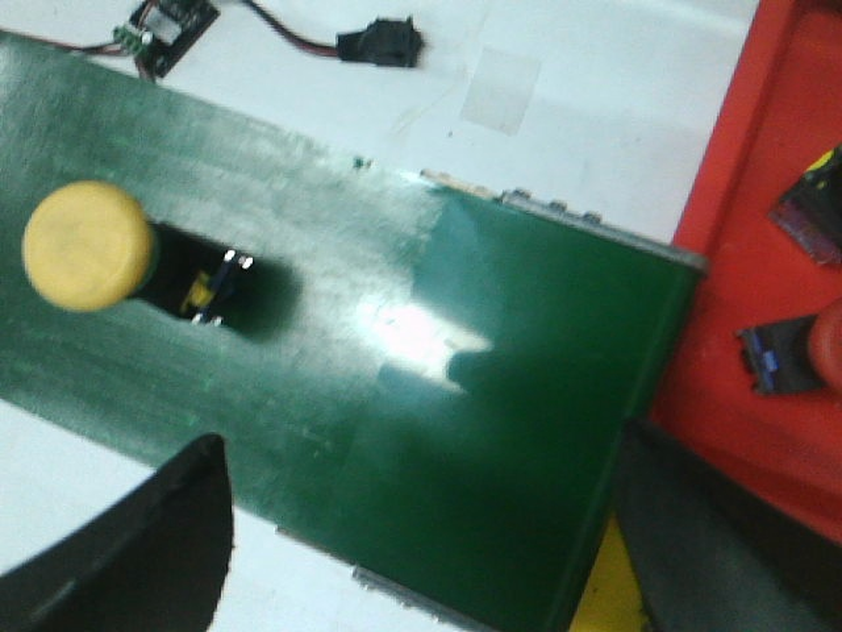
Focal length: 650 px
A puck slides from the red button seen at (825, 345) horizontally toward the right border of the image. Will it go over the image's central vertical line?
no

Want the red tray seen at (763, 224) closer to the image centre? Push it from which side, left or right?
right

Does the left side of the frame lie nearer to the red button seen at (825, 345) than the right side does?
no

